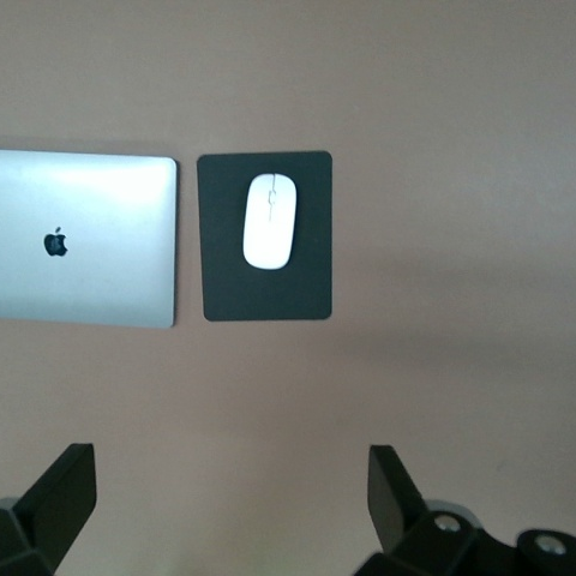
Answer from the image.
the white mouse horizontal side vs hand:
right
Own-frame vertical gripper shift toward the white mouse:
up
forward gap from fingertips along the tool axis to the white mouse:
40.7 centimetres
